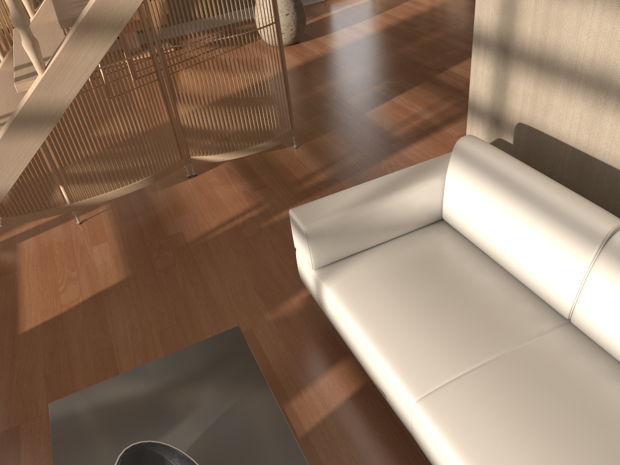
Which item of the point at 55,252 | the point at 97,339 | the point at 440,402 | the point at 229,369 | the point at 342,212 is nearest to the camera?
the point at 440,402

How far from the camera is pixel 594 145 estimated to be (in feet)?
6.73

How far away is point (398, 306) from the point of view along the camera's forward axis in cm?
190

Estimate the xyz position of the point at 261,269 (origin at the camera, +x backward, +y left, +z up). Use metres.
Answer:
(-2.76, 0.25, -0.19)

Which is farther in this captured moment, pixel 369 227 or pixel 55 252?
pixel 55 252

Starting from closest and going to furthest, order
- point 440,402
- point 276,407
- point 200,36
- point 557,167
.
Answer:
point 440,402, point 276,407, point 557,167, point 200,36

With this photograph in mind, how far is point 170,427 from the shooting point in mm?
1720

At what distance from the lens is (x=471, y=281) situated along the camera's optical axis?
1.95 m

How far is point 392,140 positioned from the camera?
3.68 meters

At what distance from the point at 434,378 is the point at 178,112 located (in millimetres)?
2376

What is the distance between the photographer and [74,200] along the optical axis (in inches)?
126

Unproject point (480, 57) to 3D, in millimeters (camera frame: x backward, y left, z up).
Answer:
(-2464, -782, 804)

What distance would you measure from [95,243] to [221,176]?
0.90 m

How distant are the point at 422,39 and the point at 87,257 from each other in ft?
12.5

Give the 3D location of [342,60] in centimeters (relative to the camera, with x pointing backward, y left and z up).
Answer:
(-501, -31, 160)

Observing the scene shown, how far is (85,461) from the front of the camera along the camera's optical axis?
1657mm

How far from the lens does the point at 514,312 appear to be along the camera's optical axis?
1.81 meters

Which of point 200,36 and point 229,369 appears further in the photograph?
point 200,36

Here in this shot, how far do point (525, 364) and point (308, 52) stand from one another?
170 inches

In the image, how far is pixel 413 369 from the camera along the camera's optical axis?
1.69 metres

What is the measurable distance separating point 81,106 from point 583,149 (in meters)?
2.50

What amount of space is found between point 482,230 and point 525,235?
208 mm

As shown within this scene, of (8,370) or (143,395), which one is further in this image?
(8,370)
